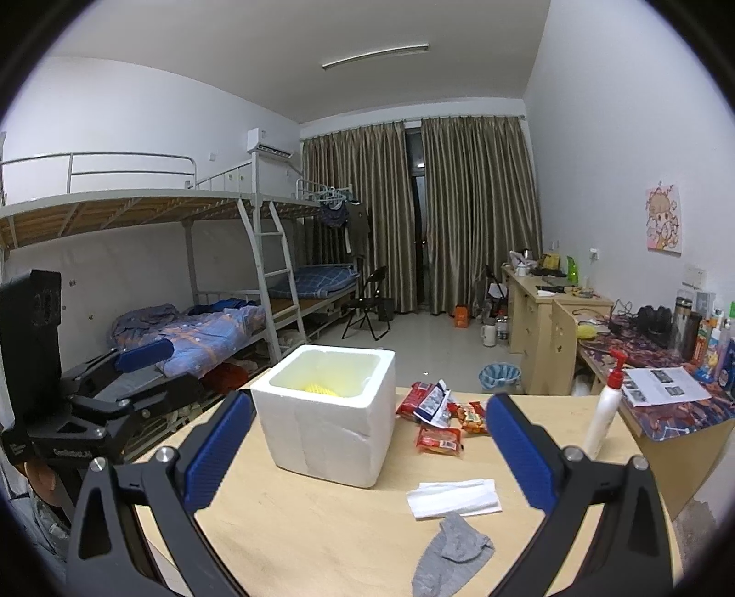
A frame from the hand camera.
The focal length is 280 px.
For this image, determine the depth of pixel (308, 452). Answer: 36.8 cm
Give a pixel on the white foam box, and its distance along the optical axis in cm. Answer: (329, 418), 33.8 cm
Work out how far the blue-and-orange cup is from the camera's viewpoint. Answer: I can't find the blue-and-orange cup in this picture.
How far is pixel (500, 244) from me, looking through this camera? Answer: 326.0 cm
